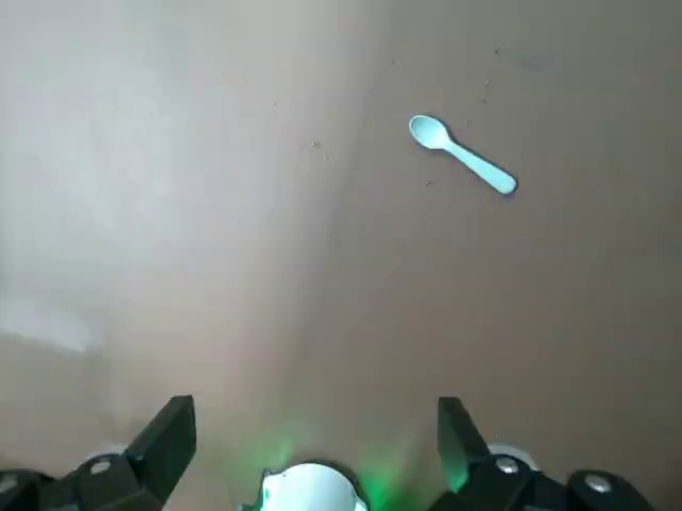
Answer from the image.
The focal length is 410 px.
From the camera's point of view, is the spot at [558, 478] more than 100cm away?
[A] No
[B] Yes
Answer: [A] No
